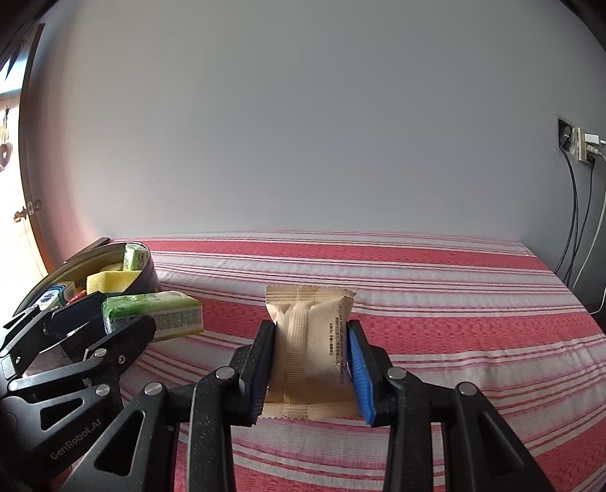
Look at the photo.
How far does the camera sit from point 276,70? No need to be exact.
approximately 13 in
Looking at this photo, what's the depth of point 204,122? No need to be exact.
approximately 15 in
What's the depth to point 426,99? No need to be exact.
approximately 11 in
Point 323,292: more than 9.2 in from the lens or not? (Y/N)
N
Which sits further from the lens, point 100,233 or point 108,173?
point 100,233
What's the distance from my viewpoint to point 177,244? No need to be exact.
approximately 17 in
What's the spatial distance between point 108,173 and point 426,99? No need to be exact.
approximately 30 in
